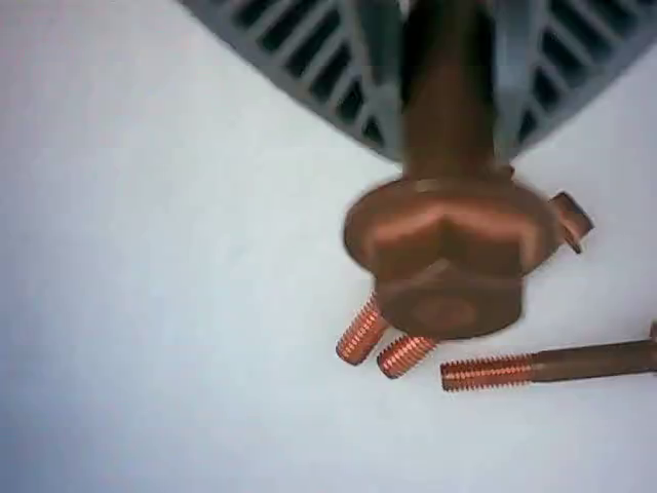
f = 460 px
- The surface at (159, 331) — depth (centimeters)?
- around 30.2 cm
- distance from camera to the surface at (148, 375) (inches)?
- around 11.7 in
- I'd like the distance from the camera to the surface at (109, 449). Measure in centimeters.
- around 28.9 cm
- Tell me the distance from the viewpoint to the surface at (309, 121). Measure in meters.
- around 0.322 m
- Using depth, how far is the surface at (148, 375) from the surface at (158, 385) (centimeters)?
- around 1.0 cm
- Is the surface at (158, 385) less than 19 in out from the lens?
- yes
